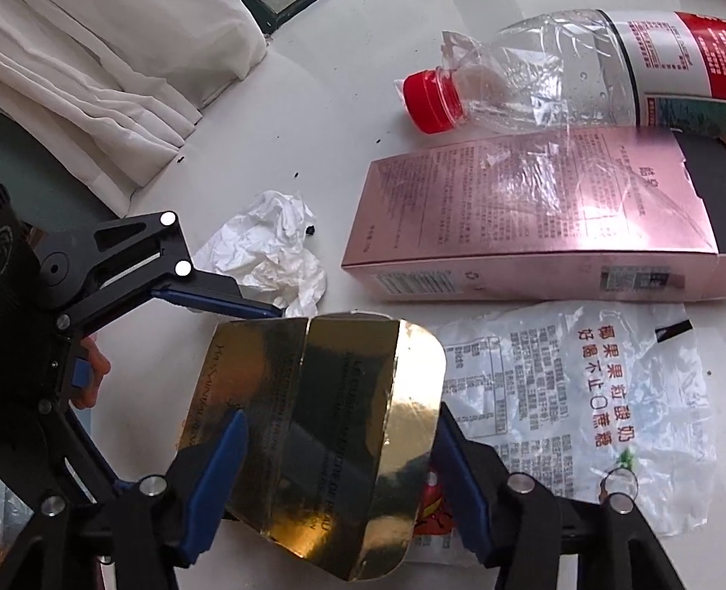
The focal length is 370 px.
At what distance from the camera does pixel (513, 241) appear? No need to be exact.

around 0.10 m

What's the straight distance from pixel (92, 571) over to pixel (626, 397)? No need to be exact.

around 0.15 m

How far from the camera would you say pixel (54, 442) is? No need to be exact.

around 0.10 m

